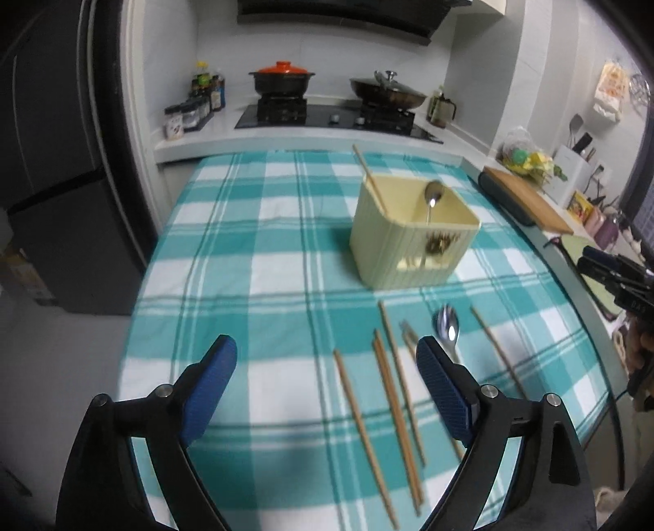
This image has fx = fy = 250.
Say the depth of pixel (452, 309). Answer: ~32.0 centimetres
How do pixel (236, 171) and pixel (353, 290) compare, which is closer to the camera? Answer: pixel (353, 290)
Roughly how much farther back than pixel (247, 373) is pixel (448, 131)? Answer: ~74.4 centimetres
